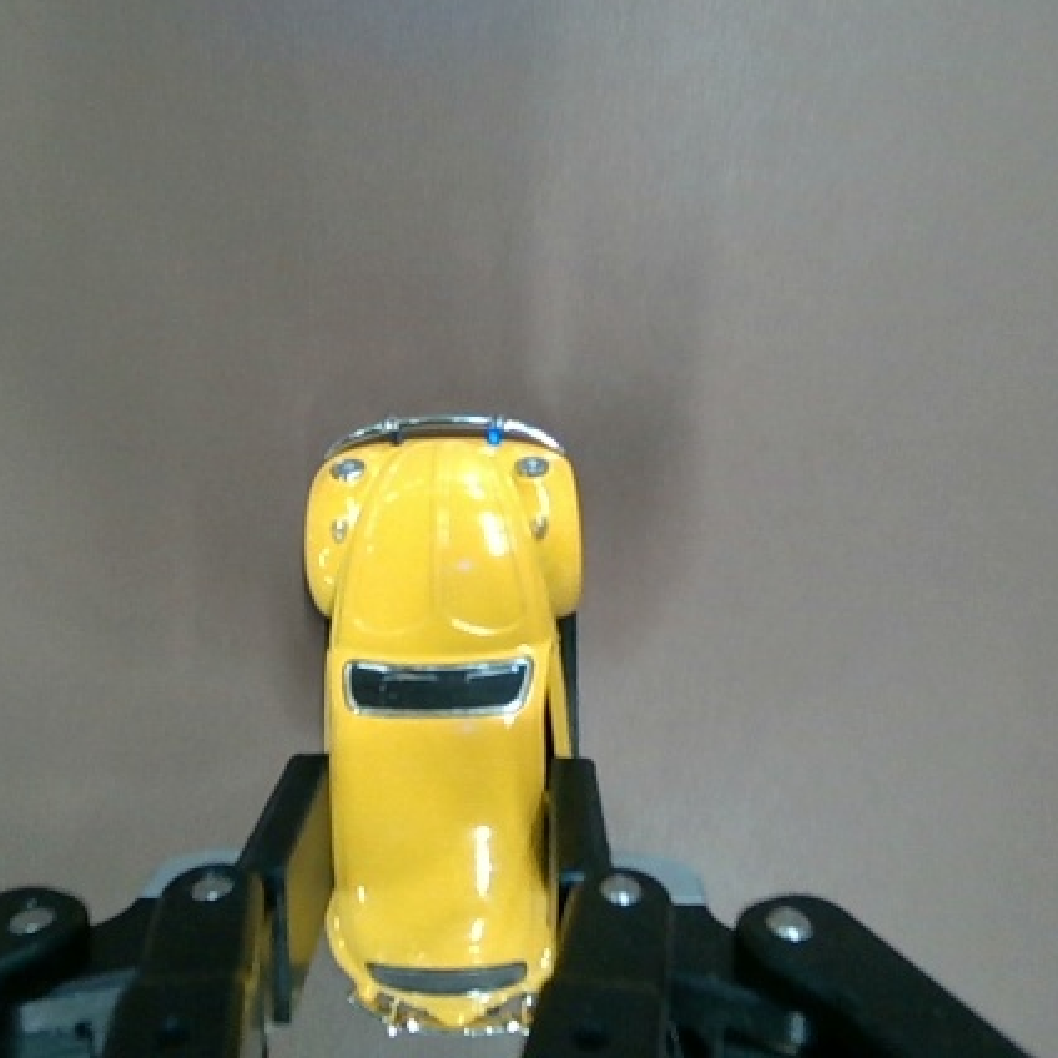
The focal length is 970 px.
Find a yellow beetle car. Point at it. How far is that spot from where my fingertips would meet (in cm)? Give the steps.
Where the fingertips would meet: pixel (446, 814), depth: about 16.4 cm
Yellow beetle car: pixel (440, 520), depth: about 15.3 cm
Ahead = object depth - fingertip depth = 15.3 - 16.4 = -1.1 cm
Right of the fingertips: about 0.0 cm
Down from the fingertips: about -5.1 cm
Distance = sqrt(ahead^2 + right^2 + down^2) = sqrt((-1.1)^2 + 0.0^2 + (-5.1)^2) = 5.2 cm
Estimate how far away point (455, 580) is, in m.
0.152
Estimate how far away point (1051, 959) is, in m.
0.189
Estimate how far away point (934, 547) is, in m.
0.181
